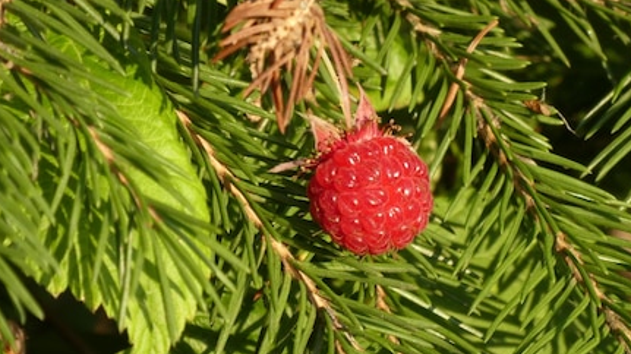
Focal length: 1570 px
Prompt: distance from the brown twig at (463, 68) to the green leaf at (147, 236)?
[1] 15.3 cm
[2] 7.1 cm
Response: [2] 7.1 cm

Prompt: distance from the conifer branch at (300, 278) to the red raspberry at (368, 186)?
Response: 1.6 cm.

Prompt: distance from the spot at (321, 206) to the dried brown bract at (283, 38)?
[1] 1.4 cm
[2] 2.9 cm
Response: [2] 2.9 cm

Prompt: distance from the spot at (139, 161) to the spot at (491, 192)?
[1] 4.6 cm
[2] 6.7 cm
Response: [2] 6.7 cm

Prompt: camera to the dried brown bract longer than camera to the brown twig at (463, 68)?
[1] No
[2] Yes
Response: [1] No

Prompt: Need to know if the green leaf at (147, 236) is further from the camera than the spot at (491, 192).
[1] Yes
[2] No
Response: [2] No

